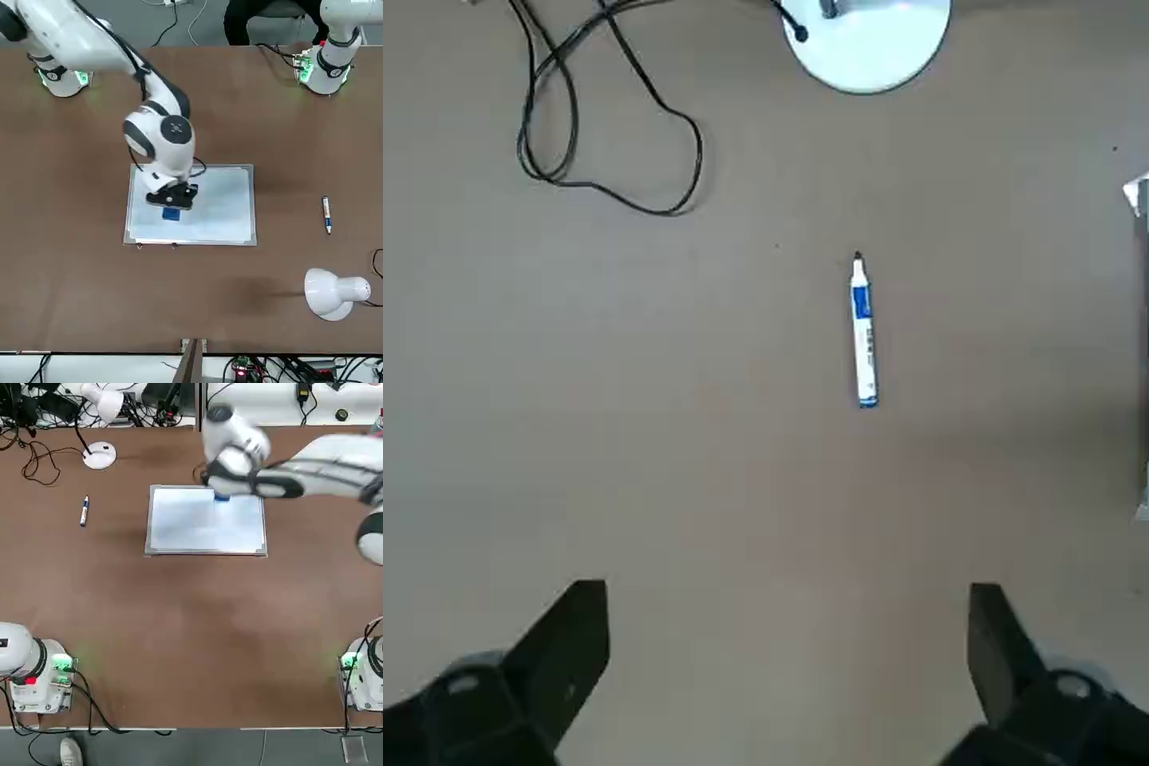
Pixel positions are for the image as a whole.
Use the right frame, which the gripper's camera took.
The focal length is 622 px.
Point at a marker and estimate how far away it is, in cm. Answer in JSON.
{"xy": [866, 335], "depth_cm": 54.4}
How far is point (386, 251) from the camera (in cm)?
56.5
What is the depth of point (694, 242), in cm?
55.0
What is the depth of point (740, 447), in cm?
57.6
